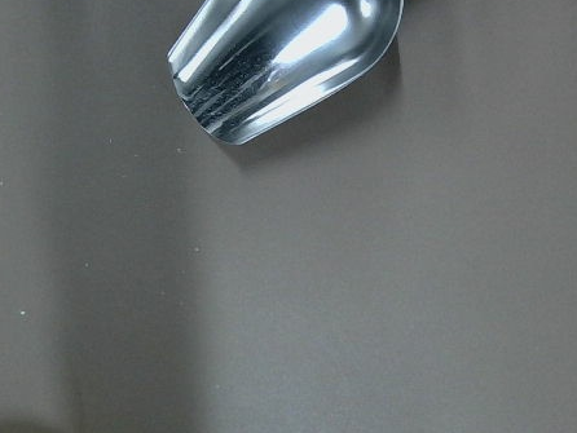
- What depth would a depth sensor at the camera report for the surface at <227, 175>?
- 372 mm
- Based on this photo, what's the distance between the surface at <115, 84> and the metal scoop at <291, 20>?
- 120 mm
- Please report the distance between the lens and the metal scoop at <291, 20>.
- 333 mm
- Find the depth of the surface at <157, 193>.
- 374 mm
